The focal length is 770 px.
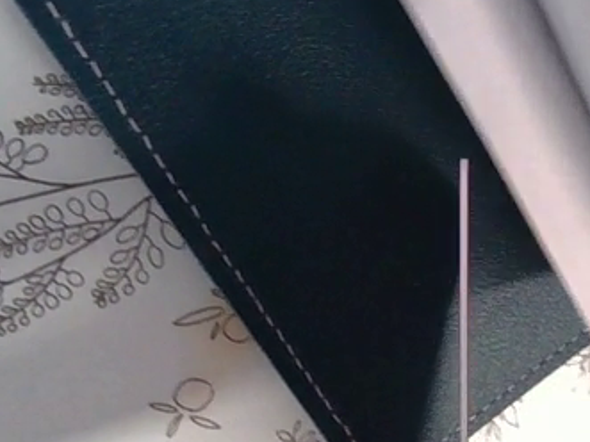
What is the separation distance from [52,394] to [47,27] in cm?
5.4

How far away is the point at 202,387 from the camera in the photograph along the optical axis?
12.9cm

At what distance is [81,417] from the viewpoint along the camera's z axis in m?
0.126

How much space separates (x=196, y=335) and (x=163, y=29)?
4.7 cm

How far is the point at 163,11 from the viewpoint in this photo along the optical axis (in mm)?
116

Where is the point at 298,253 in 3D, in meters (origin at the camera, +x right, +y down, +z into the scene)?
(0.001, 0.005, 0.124)

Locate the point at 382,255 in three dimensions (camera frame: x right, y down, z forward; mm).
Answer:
(15, 6, 127)

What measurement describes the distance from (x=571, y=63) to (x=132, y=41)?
63 mm

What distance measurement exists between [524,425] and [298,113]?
72 millimetres

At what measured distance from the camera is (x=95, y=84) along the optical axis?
0.381 ft

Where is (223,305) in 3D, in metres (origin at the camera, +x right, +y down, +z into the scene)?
(-0.011, 0.014, 0.128)

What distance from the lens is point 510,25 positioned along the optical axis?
0.088 meters

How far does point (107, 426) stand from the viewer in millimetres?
127

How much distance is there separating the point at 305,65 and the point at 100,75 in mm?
29

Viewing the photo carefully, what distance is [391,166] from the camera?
125mm

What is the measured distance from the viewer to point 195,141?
0.391 feet

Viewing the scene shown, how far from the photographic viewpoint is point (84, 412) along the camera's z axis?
0.414ft

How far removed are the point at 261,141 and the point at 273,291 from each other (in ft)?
0.076
